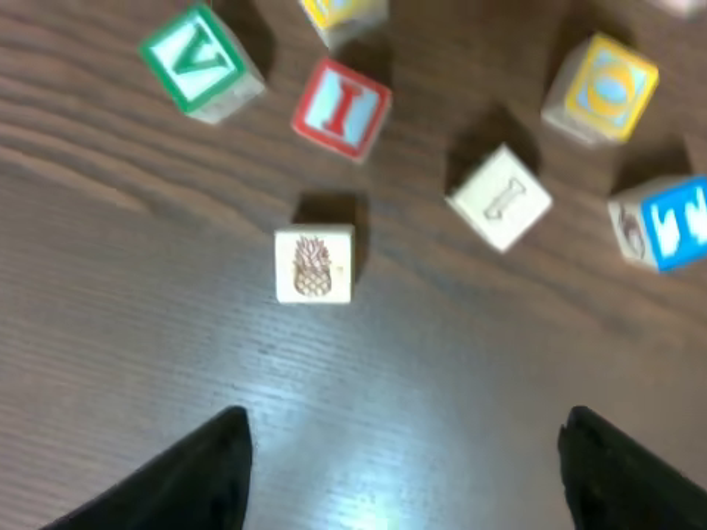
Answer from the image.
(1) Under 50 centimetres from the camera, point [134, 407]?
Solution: yes
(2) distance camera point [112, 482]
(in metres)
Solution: approximately 0.25 metres
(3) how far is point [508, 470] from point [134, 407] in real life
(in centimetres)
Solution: approximately 19 centimetres
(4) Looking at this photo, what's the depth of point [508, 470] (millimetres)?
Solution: approximately 240 millimetres
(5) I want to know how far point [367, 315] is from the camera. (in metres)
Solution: approximately 0.23 metres
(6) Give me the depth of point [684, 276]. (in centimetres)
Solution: approximately 22 centimetres
